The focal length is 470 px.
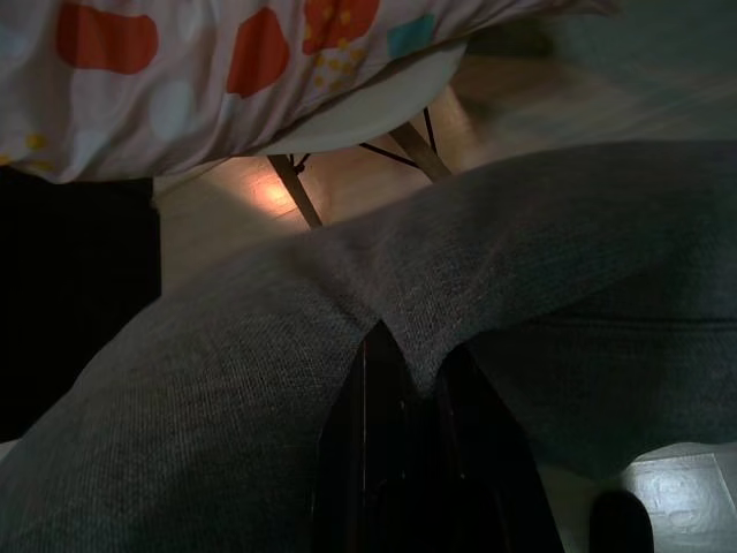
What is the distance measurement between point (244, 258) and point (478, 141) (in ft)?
2.66

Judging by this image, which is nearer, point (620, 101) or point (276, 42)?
point (276, 42)

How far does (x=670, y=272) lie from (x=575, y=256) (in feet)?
0.11

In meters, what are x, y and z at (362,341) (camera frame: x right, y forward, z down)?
(-0.002, 0.098, 0.015)

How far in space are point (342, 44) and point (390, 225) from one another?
282mm

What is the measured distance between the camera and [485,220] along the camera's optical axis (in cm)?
9.9

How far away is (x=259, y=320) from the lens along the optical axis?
0.11 m

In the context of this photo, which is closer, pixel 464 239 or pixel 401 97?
pixel 464 239

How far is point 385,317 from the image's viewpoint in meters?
0.10

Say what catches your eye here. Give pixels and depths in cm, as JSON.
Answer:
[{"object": "grey fabric", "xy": [232, 379], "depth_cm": 9.4}]

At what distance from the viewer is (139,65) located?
0.35 m

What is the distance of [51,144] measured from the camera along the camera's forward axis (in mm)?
348

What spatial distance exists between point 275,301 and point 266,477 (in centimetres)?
3.9

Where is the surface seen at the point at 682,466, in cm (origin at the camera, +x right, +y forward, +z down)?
(39.3, 59.2, 24.7)

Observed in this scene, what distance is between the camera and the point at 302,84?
1.247ft

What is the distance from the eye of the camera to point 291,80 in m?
0.37

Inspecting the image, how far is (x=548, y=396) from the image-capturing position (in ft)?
0.38

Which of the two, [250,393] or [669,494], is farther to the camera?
[669,494]
